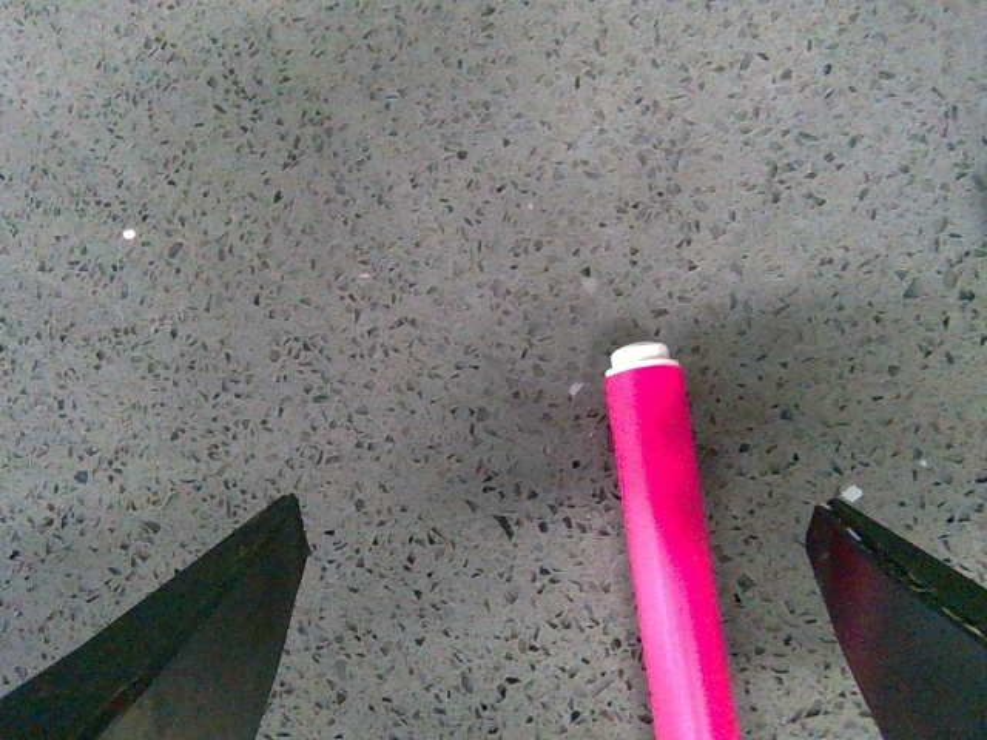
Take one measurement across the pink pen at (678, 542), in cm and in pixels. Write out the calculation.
Real size ≈ 1.4 cm
Edge pixels: (630, 550), (708, 538)
Apparent size = √((708 − 630)² + (550 − 538)²) = 79 px
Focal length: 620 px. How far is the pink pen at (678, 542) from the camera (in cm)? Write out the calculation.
Distance from the camera = focal length × real size / apparent size = 620 × 1.4 / 79 = 11.0 cm
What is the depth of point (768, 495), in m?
0.122
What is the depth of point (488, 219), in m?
0.140
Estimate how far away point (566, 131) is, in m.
0.140
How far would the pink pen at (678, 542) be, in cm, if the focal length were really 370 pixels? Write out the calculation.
Distance from the camera = focal length × real size / apparent size = 370 × 1.4 / 79 = 6.6 cm
